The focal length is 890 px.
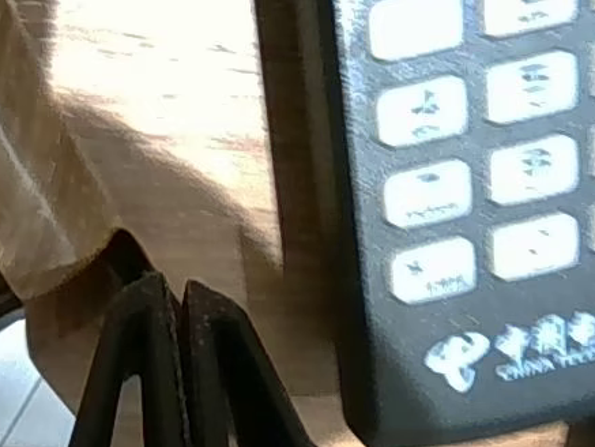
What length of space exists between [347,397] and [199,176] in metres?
0.039

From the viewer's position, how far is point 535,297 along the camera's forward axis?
13.2 centimetres

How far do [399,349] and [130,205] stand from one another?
1.74 inches

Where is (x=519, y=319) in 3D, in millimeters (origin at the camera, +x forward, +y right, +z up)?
(132, 30, -14)

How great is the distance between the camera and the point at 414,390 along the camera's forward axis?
0.427ft

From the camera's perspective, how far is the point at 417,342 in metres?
0.128

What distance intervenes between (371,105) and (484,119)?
0.049 ft

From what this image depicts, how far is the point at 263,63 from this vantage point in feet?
0.436

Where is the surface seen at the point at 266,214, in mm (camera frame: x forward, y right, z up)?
(140, -5, 1)

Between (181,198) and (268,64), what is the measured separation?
0.023 metres

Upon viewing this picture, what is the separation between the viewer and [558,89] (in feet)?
0.406

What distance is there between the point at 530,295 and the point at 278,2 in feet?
0.176

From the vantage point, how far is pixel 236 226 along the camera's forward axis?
139 millimetres

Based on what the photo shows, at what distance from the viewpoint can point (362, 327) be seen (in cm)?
12.6

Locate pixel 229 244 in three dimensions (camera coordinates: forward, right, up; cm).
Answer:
(14.0, -1.1, -0.3)

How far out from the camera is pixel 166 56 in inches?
5.06

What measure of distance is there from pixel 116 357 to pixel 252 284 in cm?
3.6

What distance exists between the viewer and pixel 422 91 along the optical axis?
119 millimetres
